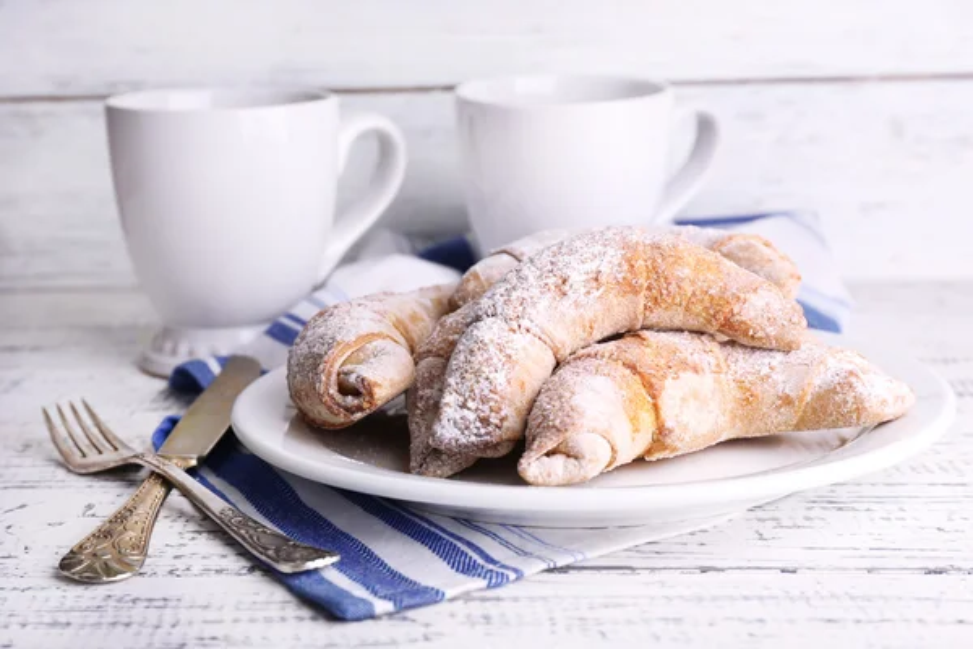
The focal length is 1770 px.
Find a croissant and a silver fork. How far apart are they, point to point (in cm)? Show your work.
Croissant: at (579, 318), depth: about 63.0 cm
Silver fork: at (222, 513), depth: about 62.1 cm
Gap in the image plane: about 14.3 cm
Depth gap = 63.0 - 62.1 = 0.9 cm
Straight-line distance = sqrt(gap in the image plane^2 + depth gap^2) = sqrt(14.3^2 + 0.9^2) = 14.3 cm
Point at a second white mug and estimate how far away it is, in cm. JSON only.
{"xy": [237, 205], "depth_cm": 82.0}
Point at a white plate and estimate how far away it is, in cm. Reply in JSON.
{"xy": [608, 492], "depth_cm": 57.1}
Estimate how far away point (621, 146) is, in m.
0.84
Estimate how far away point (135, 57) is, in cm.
97.6
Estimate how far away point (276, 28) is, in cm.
97.0
